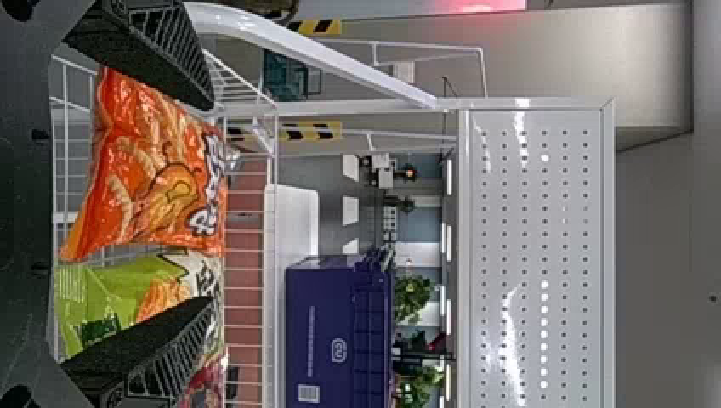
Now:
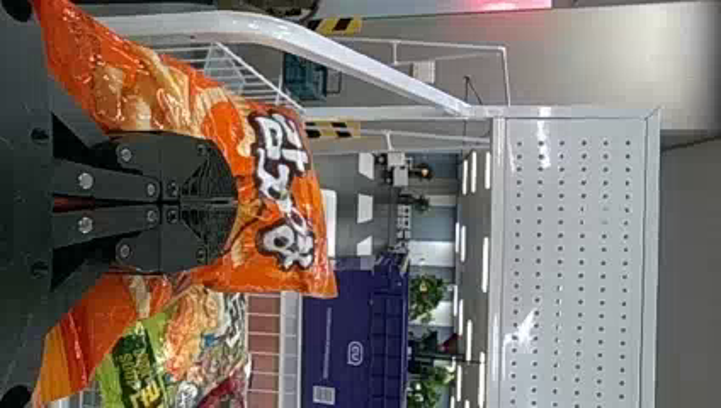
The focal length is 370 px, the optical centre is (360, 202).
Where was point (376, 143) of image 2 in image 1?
[357, 143]
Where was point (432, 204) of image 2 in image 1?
[418, 206]
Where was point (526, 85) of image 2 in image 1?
[502, 86]
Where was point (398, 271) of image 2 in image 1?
[379, 268]
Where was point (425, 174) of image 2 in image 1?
[410, 175]
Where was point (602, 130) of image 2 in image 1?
[561, 120]
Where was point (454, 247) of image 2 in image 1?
[440, 247]
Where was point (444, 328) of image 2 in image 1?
[432, 328]
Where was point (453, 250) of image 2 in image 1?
[439, 251]
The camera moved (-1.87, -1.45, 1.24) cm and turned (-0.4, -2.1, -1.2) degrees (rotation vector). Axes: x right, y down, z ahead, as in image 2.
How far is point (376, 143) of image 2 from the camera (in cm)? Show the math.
In image 1: (357, 143)
Lens distortion: small
Corrected for the turn = (357, 143) rotated by (0.4, 2.1, 1.2) degrees = (372, 140)
Disparity in x = 372 - 376 = -4 px, too small to triangulate
Estimated depth: about 221.6 cm
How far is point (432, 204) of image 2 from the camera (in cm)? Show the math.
In image 1: (418, 206)
Lens distortion: small
Corrected for the turn = (418, 206) rotated by (0.4, 2.1, 1.2) degrees = (432, 205)
Disparity in y = 205 - 204 = 1 px, too small to triangulate
Estimated depth: about 899.8 cm
